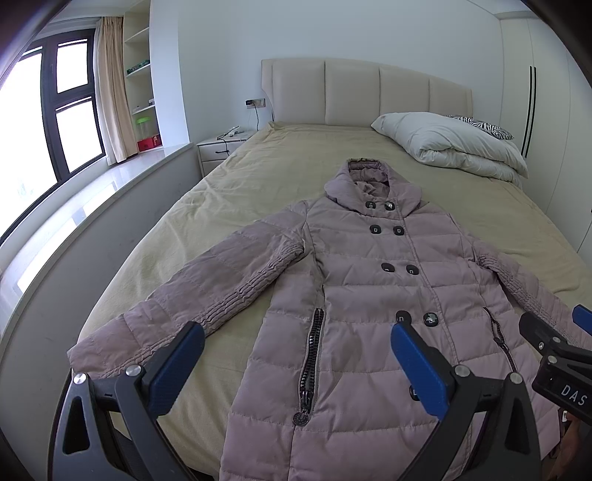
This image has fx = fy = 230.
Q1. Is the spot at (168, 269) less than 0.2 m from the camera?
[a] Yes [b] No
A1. b

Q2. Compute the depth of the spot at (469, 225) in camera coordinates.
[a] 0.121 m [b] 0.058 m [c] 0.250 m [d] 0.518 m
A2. d

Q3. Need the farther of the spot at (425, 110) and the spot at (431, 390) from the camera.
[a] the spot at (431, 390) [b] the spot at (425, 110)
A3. b

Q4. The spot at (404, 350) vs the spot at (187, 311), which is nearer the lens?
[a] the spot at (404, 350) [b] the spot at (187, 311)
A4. a

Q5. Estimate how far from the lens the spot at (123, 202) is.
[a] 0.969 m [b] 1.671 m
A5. a

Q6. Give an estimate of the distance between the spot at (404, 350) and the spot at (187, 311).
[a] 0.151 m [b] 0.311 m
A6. b

